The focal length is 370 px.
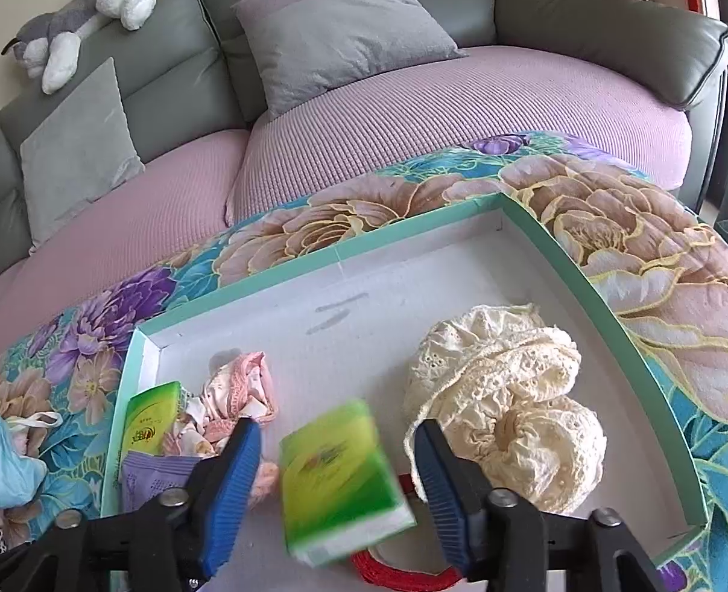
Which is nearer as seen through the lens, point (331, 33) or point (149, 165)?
point (331, 33)

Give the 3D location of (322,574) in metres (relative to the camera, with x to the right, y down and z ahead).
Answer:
(-0.016, 0.126, 0.134)

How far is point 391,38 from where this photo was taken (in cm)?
60.0

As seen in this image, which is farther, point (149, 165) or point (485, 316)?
point (149, 165)

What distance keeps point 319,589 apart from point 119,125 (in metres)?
0.960

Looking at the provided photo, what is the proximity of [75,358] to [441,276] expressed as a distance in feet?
1.210

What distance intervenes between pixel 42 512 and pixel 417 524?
0.986ft

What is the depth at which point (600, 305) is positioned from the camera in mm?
161

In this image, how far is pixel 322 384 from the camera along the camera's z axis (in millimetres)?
206

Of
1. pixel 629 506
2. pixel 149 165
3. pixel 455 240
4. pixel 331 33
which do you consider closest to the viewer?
pixel 629 506

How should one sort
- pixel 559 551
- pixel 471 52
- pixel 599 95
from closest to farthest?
1. pixel 559 551
2. pixel 599 95
3. pixel 471 52

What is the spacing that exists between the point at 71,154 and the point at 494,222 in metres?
0.931

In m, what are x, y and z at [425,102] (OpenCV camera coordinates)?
(0.091, -0.275, 0.472)

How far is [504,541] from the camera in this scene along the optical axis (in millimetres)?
59

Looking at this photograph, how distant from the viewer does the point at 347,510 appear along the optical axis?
4.43 inches

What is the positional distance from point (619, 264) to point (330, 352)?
0.194 meters

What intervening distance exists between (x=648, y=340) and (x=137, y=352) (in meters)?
0.337

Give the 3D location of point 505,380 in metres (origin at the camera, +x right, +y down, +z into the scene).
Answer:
(0.054, 0.031, 0.130)

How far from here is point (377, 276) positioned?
0.827 ft

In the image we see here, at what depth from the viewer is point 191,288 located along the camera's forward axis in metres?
0.315

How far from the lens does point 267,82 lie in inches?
25.07

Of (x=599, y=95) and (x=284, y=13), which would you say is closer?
(x=599, y=95)

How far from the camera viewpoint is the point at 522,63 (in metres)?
0.537
